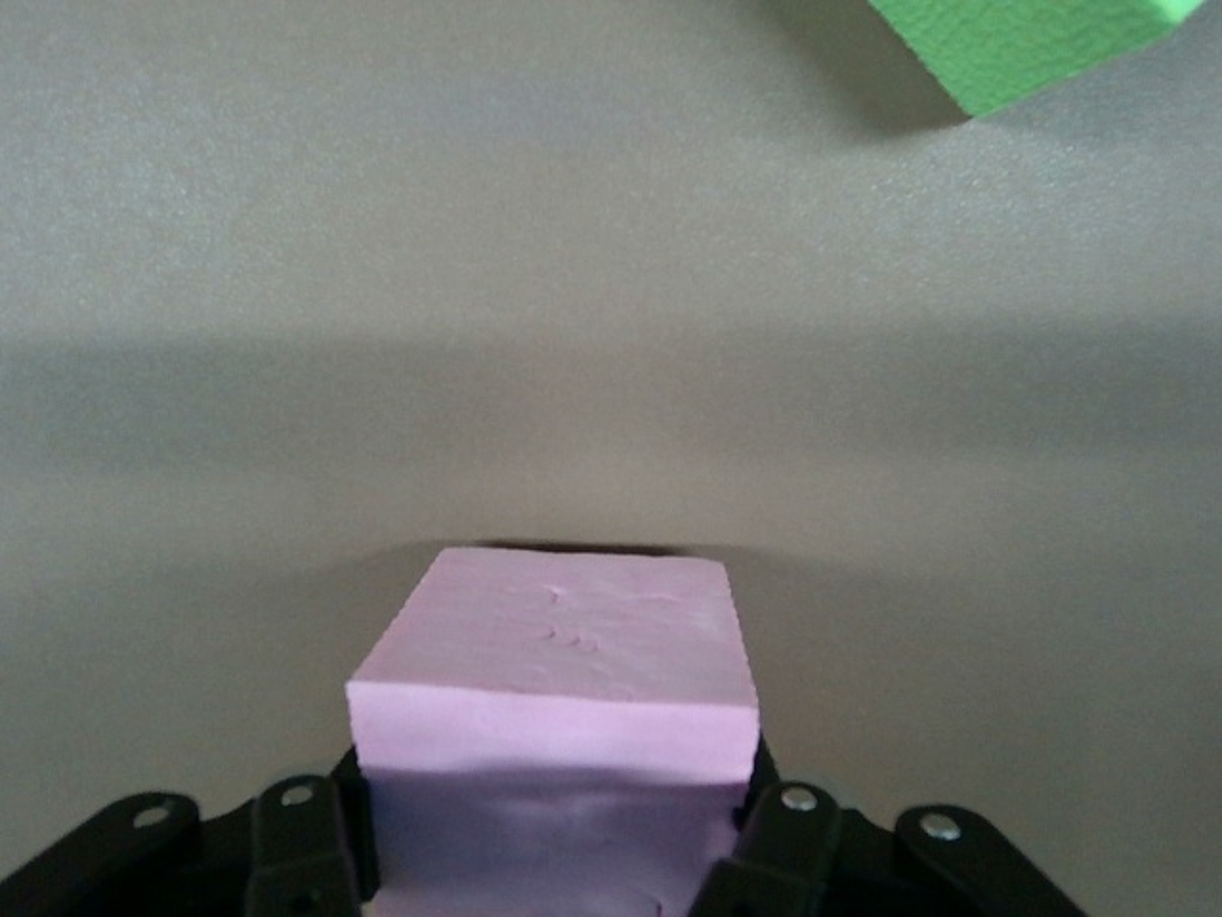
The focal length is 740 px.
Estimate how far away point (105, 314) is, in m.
0.163
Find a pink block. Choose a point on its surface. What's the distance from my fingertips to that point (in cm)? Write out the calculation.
Where the fingertips would meet: pixel (570, 746), depth ≈ 16.4 cm
Pink block: pixel (554, 705), depth ≈ 11.5 cm
Ahead = object depth − fingertip depth = 11.5 − 16.4 = -4.9 cm
Right of the fingertips ≈ 0.1 cm
Down from the fingertips ≈ -2.5 cm
Straight-line distance = √(ahead² + right² + down²) = √((-4.9)² + 0.1² + (-2.5)²) = 5.5 cm
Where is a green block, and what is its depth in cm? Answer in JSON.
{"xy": [995, 52], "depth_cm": 13.1}
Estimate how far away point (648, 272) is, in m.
0.163
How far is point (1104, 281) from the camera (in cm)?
16.4
